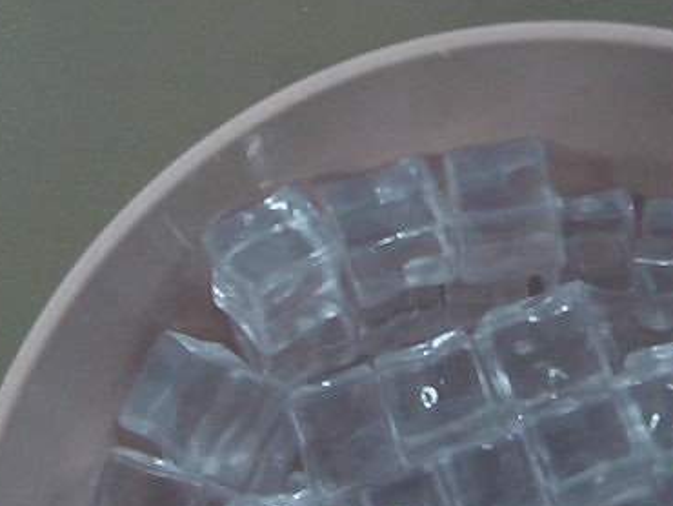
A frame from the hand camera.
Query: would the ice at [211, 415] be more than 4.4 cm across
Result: no
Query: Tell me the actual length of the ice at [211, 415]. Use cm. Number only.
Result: 3.3
